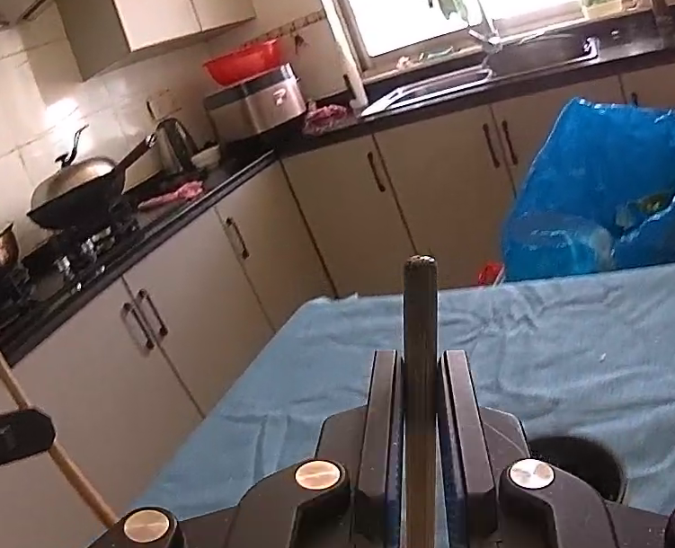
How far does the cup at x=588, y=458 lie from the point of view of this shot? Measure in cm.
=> 26.8
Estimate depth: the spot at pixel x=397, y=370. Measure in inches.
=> 4.5
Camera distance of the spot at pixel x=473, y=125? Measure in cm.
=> 146.6
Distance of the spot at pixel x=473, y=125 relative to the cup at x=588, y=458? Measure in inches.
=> 52.2
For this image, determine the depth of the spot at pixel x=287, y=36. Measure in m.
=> 2.127
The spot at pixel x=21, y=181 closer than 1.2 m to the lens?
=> no
